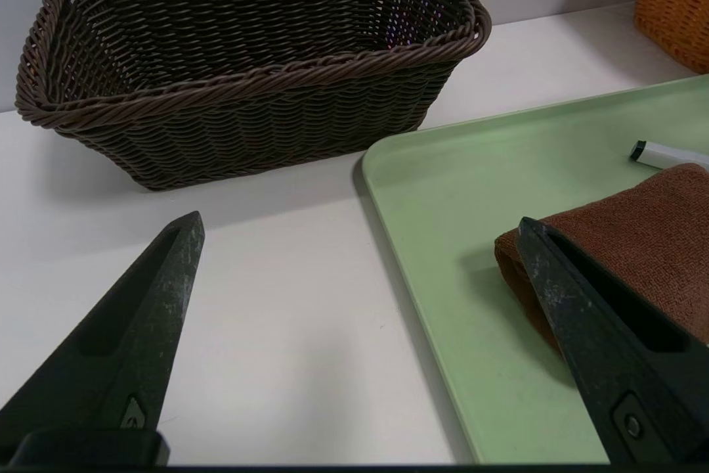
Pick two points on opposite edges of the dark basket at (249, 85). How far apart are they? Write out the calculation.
Physical span ≈ 27.1 cm
Edges: (16, 95), (438, 95)
Apparent span = 438 - 16 = 422 px
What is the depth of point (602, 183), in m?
0.305
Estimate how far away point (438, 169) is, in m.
0.325
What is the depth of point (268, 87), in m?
0.243
